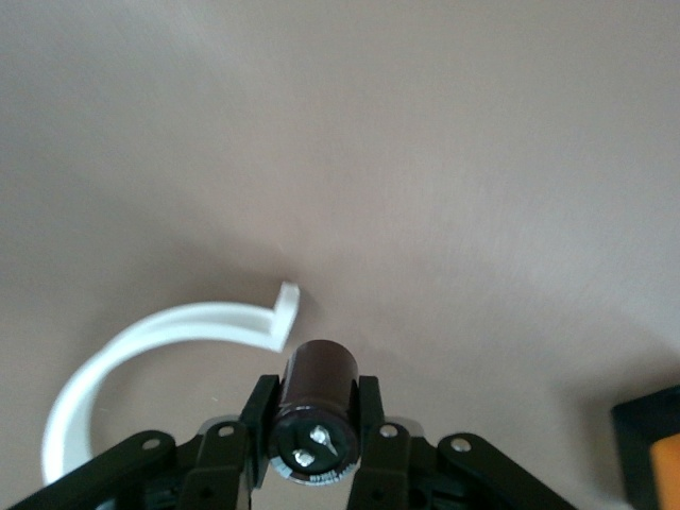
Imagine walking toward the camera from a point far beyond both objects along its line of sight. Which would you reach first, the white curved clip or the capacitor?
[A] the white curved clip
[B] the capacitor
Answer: A
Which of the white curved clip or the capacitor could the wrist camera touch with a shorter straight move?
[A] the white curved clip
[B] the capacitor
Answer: B
